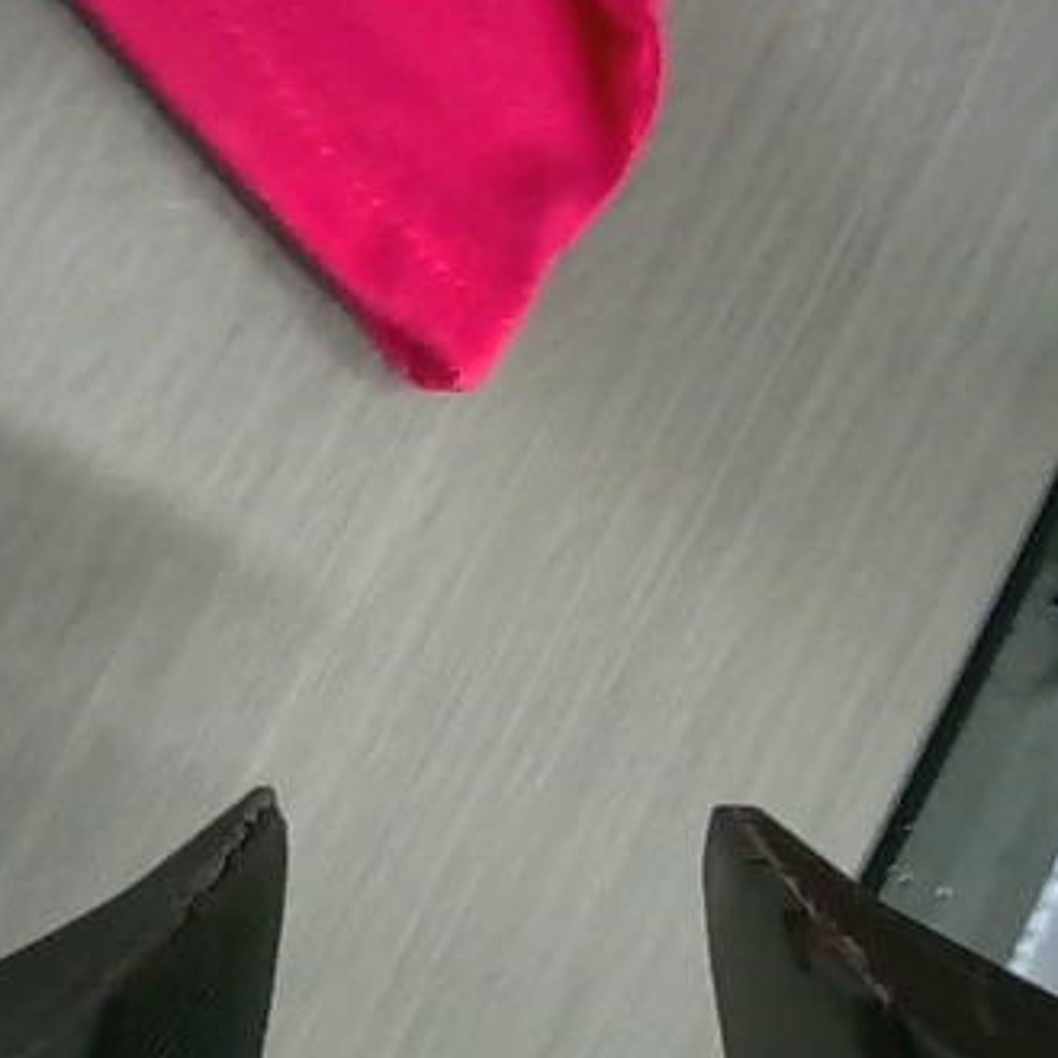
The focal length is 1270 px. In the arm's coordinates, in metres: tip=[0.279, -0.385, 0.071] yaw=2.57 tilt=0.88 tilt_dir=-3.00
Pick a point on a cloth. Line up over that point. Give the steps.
Cloth: at (416, 62)
Spot straight below the gripper: (251, 685)
Gap right in the image ≈ 0.027 m
Gap up in the image ≈ 0.085 m
Image right, in the arm's axes = (cos(yaw), sin(yaw)) = (cos(2.57), sin(2.57)) = (-0.841, 0.541)
Image up, in the arm's axes = (-sin(yaw), cos(yaw)) = (-0.541, -0.841)
Move = gap right × image right + gap up × image up = 0.027 × (-0.841, 0.541) + 0.085 × (-0.541, -0.841) = (-0.069, -0.057) m
New position = tip + move = (0.279, -0.385) + (-0.069, -0.057) = (0.210, -0.442) m
Distance to move = √((-0.069)² + (-0.057)²) = 0.089 m
Lined up before moving (within 0.02 m)? 0.089 ≥ 0.02, so no
